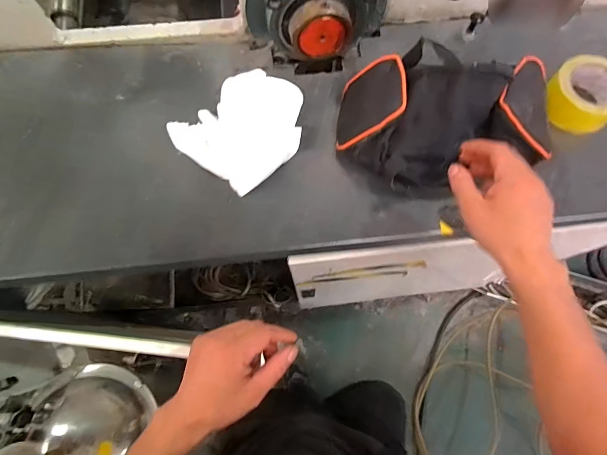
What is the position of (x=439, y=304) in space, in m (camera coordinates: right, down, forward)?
(0.550, 0.312, 1.415)

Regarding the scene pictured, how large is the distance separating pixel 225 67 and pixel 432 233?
1.466 ft

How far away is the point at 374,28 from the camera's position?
62.3 centimetres

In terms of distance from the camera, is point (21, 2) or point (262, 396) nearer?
point (262, 396)

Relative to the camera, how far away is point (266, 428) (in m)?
0.587

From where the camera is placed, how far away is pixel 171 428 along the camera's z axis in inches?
13.18

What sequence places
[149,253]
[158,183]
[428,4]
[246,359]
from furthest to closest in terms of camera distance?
[428,4]
[158,183]
[149,253]
[246,359]

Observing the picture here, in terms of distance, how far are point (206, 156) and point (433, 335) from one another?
118.3cm

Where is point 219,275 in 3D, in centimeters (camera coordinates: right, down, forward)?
(-31.8, 18.2, 134.3)

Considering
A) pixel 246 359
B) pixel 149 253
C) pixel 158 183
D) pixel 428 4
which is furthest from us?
pixel 428 4

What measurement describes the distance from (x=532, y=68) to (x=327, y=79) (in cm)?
31.5

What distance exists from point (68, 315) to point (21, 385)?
0.810 feet

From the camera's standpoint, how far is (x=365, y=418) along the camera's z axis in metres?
0.716

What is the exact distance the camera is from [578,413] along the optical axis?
299 mm

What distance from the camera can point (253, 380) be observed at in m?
0.344

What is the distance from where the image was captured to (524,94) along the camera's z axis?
0.507 m

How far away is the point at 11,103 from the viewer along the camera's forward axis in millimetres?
583

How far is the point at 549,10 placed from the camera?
2.046 ft

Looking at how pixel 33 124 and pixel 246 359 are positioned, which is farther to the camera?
pixel 33 124

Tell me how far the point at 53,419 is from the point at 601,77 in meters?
1.221

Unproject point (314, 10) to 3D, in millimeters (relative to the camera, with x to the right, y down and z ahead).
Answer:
(17, -325, 527)

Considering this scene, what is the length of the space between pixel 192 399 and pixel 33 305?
1.280 meters

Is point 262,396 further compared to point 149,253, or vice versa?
point 149,253
